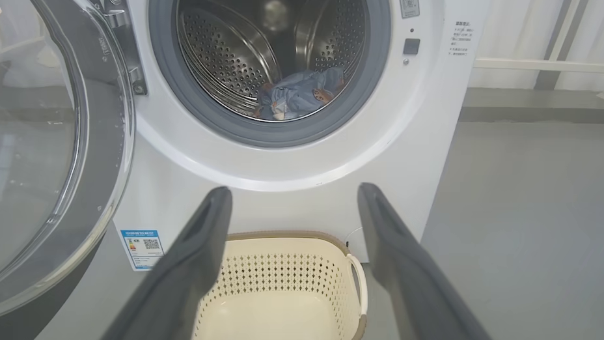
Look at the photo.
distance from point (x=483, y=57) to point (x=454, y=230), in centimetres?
Estimated: 91.1 cm.

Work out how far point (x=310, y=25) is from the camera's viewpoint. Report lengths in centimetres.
That's 66.2 cm.

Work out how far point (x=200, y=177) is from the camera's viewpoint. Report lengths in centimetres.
Looks like 50.4 cm.

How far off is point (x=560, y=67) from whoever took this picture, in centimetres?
About 134.1 cm from the camera.

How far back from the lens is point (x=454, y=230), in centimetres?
76.2 cm from the camera.

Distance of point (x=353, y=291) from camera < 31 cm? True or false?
False.

